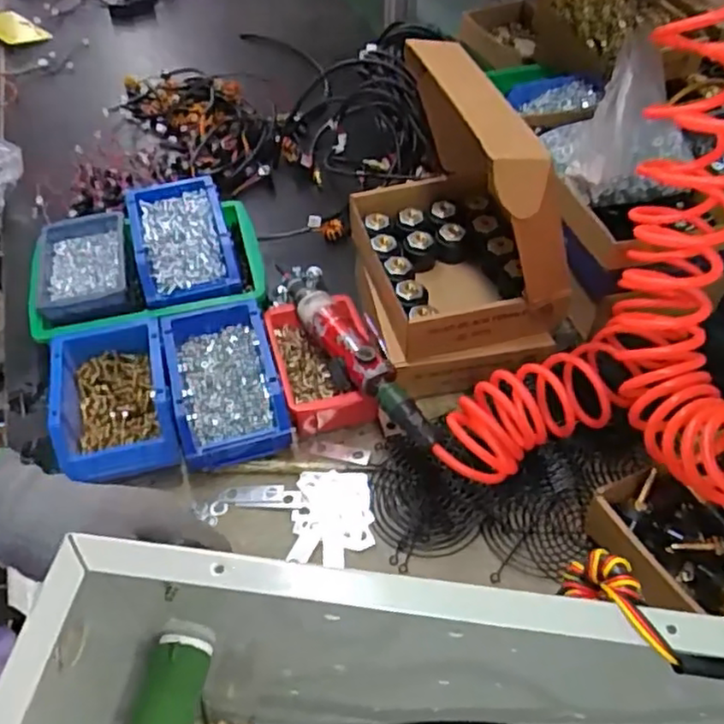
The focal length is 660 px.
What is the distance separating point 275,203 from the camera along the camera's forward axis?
957mm

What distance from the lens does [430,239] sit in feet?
2.413

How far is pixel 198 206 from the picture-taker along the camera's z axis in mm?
749

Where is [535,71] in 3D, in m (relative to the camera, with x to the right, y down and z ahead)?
(0.259, -0.433, 0.990)

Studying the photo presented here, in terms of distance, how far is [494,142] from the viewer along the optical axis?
20.39 inches

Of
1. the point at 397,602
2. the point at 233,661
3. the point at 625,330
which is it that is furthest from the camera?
the point at 625,330

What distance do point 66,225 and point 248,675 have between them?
545mm

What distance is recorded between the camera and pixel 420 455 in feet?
2.094

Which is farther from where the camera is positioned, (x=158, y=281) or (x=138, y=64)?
(x=138, y=64)

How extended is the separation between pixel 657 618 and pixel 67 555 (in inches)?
8.73

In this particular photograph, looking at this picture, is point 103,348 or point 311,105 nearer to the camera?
point 103,348

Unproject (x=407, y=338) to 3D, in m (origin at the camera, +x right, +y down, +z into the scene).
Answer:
(0.044, -0.023, 0.642)

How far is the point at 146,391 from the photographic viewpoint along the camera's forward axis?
0.677m

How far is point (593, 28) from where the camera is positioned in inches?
38.63

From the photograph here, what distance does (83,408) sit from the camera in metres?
0.668

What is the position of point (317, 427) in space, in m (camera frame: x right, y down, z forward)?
(-0.046, 0.068, 0.684)

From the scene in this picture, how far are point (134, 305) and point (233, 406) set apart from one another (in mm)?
161

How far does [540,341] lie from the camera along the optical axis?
2.215 ft

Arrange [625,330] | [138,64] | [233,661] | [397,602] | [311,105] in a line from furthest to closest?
[138,64] → [311,105] → [625,330] → [233,661] → [397,602]

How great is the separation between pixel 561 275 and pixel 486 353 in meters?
0.105

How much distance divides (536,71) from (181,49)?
2.327 ft

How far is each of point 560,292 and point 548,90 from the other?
41.4 centimetres

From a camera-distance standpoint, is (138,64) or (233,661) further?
(138,64)
